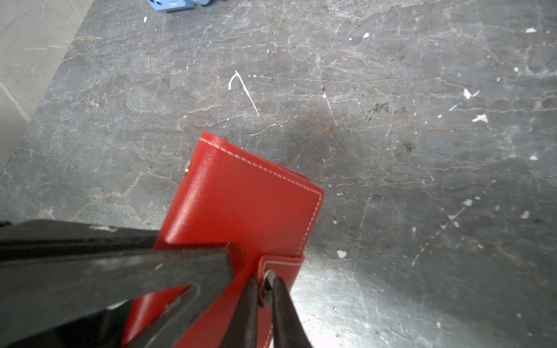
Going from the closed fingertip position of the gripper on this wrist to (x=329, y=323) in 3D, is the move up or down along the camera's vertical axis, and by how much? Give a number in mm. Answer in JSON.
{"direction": "down", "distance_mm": 75}

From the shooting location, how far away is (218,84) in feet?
0.831

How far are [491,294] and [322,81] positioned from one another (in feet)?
0.742

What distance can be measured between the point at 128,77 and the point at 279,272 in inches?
13.68

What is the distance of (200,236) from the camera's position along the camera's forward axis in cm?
8.1

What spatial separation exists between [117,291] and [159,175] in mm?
208

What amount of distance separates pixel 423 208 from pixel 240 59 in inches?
9.98

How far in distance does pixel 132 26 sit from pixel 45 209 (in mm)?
298

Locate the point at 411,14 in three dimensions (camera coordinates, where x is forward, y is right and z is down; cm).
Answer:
(20.7, 15.4, -15.9)

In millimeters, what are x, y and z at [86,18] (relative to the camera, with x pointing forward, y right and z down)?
(356, -328, -266)

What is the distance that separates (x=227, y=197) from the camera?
83 millimetres

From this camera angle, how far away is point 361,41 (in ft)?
0.706

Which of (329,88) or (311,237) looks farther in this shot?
(329,88)

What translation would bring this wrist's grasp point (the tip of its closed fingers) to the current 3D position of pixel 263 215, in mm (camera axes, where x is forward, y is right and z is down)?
(-2, -1, -32)

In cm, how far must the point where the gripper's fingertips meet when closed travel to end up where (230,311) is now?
2.1

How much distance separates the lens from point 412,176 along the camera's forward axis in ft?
0.588

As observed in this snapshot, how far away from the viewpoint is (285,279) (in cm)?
10.4

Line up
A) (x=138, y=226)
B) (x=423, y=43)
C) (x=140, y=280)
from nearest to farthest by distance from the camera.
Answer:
(x=140, y=280) < (x=423, y=43) < (x=138, y=226)

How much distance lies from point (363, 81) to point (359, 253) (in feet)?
0.537

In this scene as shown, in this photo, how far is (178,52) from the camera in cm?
28.2

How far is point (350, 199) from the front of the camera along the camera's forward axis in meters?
0.189

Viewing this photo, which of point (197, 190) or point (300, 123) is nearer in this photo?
point (197, 190)

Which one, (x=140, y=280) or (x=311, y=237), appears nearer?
(x=140, y=280)

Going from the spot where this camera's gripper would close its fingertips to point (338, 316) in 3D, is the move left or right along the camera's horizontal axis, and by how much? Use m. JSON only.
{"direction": "right", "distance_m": 0.065}

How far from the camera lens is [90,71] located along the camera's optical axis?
1.066 feet

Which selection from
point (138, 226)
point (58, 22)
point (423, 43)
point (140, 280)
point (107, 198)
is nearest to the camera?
point (140, 280)

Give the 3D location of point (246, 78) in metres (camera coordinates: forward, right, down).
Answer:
(0.244, -0.025, -0.112)
